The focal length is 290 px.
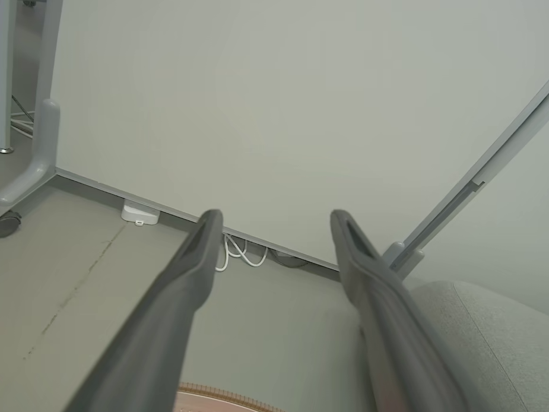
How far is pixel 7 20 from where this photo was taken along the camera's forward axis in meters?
0.643

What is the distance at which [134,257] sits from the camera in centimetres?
71.8

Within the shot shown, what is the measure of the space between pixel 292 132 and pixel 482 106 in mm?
442

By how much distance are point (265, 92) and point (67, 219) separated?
0.564 m

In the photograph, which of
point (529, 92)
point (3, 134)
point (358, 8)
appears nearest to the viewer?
point (358, 8)

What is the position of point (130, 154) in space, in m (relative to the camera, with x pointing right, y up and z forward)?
(-0.344, 0.124, 0.704)

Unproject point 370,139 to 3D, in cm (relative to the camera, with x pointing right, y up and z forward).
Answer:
(23.1, 15.9, 68.1)

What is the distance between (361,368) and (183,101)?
780mm

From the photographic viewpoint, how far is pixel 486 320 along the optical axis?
20.10 inches

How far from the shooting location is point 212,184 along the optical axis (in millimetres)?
751

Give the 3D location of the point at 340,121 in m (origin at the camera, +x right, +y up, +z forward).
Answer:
(0.154, 0.195, 0.656)

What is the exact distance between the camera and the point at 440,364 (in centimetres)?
5.4

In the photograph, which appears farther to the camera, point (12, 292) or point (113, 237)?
point (113, 237)

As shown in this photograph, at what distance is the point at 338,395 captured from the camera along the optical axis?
26.14 inches

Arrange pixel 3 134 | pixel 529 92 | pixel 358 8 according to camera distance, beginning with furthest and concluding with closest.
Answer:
1. pixel 3 134
2. pixel 529 92
3. pixel 358 8

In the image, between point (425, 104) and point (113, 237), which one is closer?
point (425, 104)

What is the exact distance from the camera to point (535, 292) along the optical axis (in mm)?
1012

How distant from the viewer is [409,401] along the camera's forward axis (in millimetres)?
51

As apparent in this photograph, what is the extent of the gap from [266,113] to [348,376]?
666 mm

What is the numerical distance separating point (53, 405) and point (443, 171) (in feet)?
3.006

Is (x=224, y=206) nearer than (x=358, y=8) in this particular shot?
No

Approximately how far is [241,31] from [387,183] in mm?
496

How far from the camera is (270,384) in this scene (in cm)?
61.9
